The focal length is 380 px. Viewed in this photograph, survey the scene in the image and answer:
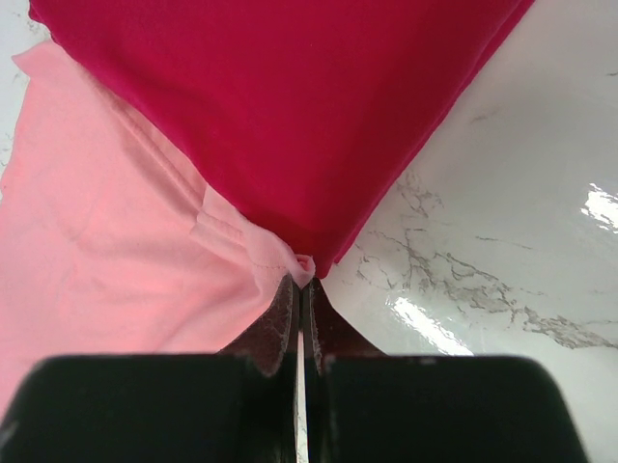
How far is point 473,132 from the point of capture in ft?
0.505

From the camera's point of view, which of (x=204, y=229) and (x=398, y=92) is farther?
(x=204, y=229)

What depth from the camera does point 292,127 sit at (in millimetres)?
152

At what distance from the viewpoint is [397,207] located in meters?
0.174

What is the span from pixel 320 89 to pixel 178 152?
12.9 centimetres

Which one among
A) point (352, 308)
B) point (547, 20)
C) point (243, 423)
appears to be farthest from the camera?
point (352, 308)

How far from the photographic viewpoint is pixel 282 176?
0.507 feet

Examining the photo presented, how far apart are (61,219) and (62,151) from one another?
0.060 metres

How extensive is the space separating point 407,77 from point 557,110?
2.29 inches

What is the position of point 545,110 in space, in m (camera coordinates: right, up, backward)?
(0.090, 0.046, -0.141)

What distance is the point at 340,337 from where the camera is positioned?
0.087m

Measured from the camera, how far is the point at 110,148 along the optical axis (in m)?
0.278

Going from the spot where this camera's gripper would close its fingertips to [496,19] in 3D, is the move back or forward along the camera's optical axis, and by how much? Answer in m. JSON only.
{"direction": "back", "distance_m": 0.021}

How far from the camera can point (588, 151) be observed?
13.6cm

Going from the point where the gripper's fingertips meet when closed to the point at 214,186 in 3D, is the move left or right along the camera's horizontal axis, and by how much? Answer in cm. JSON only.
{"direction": "left", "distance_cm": 3.9}

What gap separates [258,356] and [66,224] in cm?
32.9

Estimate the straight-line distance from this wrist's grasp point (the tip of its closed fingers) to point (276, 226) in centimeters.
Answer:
2.7

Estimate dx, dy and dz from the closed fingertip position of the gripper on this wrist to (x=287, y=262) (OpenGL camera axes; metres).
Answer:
(-0.006, 0.009, -0.003)

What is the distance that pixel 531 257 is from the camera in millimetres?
150

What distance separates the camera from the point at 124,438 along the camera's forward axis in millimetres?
30

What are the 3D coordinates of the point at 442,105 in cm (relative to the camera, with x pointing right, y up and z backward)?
(4.9, 4.6, -13.7)

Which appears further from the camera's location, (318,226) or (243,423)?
(318,226)

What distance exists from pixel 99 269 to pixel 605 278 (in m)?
0.331

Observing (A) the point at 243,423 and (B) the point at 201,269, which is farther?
(B) the point at 201,269

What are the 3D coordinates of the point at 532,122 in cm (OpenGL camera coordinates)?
(8.6, 4.2, -14.3)

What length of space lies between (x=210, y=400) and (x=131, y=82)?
0.182m

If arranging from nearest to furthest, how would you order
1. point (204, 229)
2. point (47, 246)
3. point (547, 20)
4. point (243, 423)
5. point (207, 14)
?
1. point (243, 423)
2. point (547, 20)
3. point (207, 14)
4. point (204, 229)
5. point (47, 246)
